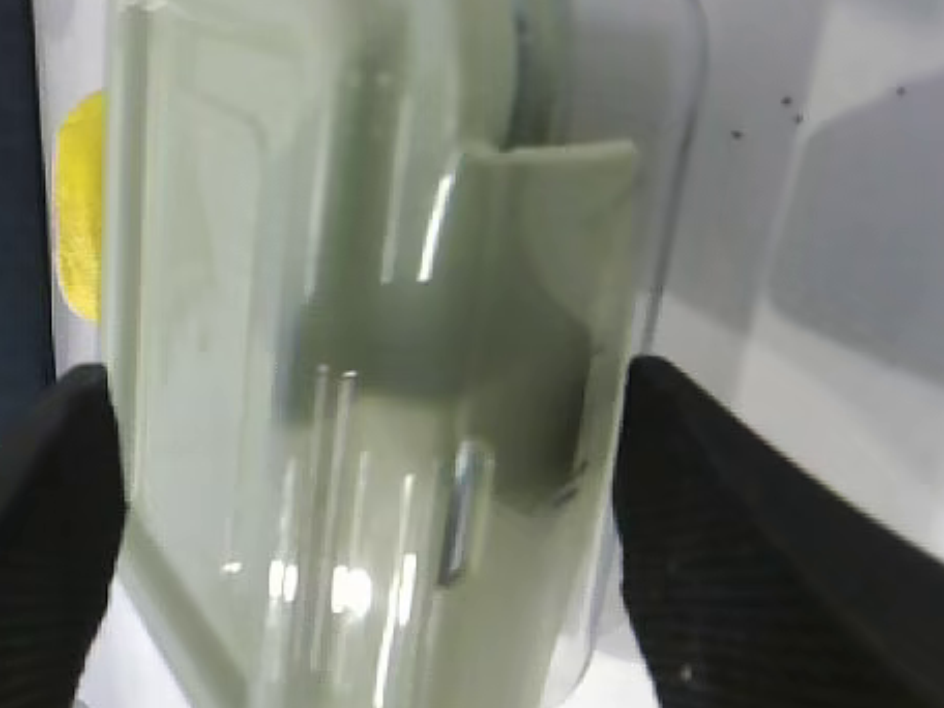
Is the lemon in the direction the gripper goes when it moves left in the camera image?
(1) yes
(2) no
1
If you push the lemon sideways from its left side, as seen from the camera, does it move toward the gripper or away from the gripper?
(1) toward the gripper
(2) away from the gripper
1
